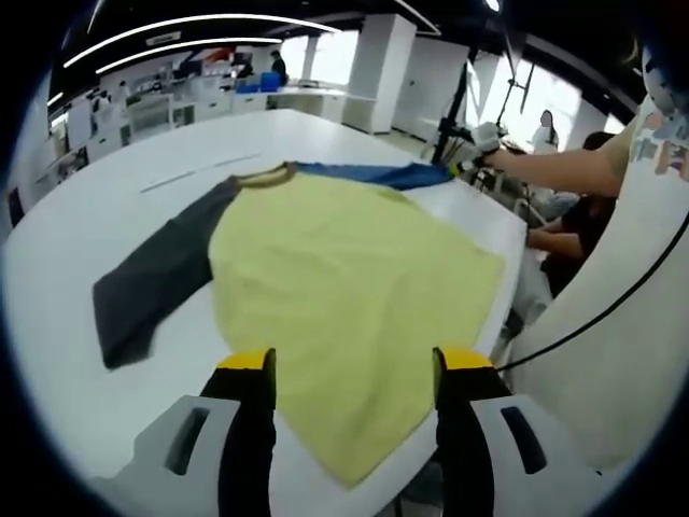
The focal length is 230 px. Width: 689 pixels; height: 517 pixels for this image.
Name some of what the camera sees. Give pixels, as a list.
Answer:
- white worktop [97, 215]

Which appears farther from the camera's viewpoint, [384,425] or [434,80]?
[434,80]

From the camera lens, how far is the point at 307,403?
0.483 feet

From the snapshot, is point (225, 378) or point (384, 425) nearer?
point (225, 378)

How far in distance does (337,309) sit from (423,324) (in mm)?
89

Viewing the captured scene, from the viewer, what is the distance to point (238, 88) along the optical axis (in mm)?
1927

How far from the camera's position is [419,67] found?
334.6 centimetres

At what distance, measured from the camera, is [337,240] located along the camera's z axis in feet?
0.948

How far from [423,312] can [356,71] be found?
184.95 inches

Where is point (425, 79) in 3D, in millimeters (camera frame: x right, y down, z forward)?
(1457, -3582, 3436)

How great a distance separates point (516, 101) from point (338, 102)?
2.847 meters

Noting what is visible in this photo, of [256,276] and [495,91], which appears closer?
[256,276]

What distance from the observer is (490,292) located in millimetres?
273

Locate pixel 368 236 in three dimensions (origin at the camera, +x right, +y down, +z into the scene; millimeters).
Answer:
(20, -27, 306)

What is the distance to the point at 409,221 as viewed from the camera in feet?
1.155

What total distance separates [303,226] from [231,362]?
0.741 feet

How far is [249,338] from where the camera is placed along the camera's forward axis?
176 mm

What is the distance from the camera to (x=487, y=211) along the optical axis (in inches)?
18.60
